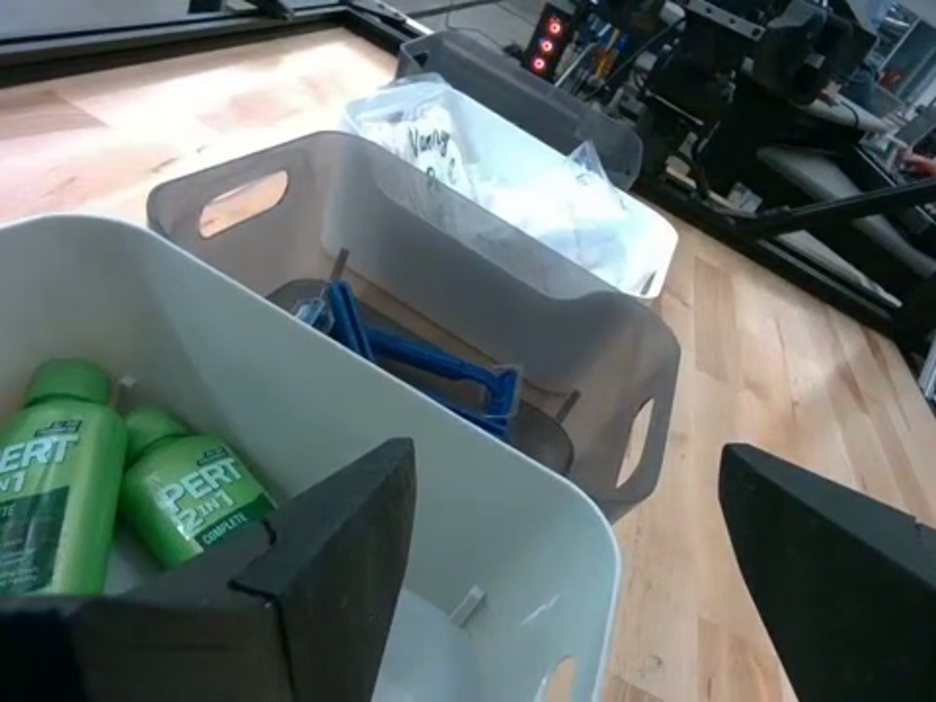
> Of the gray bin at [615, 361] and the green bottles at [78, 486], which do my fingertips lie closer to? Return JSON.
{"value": "green bottles"}
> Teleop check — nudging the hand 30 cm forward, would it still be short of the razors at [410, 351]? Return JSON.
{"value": false}
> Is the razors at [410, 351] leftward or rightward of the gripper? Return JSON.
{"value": "left"}
